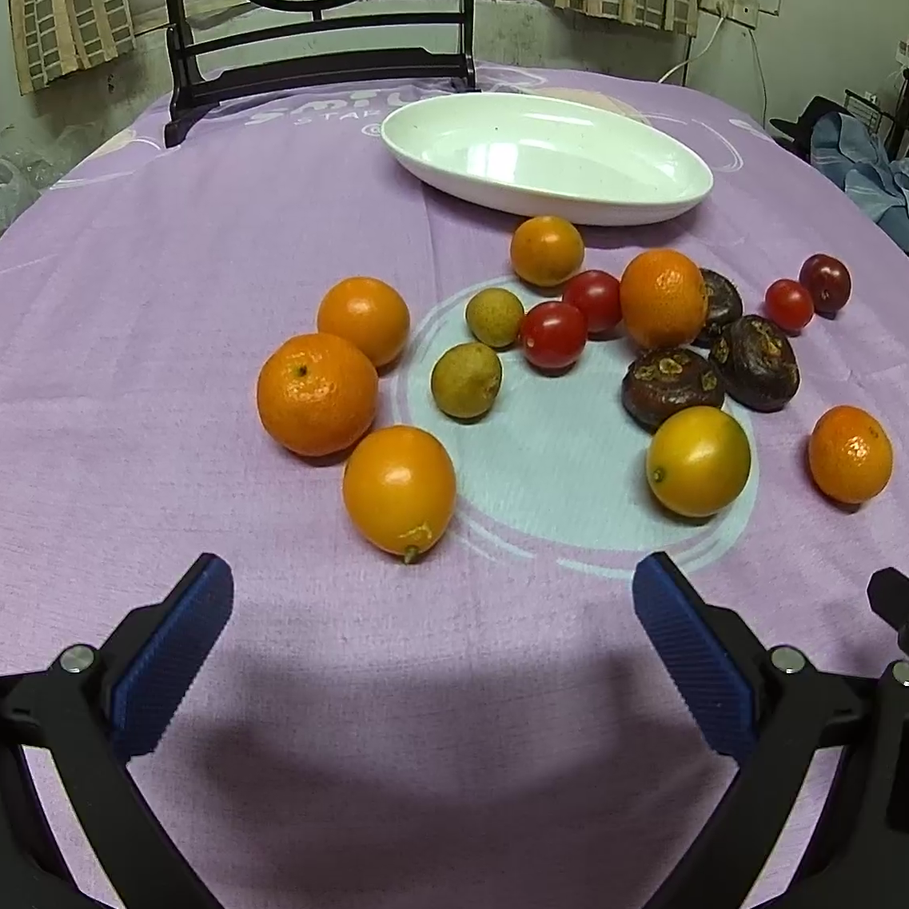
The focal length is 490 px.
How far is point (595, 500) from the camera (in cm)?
16.5
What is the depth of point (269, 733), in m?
0.11
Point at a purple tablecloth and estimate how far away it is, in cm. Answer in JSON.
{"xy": [111, 355], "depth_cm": 21.2}
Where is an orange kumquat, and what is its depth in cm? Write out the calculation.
Pixel: (399, 489)
Opposite edges: (372, 544), (427, 433)
Size in the image = √((427 − 372)² + (544 − 433)²) = 124 px
Physical size ≈ 3.7 cm
Depth = focal length × physical size / size in the image = 490 × 3.7 / 124 = 14.6 cm
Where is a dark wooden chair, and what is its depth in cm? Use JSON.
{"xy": [319, 60], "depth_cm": 45.7}
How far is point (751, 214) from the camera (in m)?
0.32
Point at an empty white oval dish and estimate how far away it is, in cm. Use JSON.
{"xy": [548, 151], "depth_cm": 36.7}
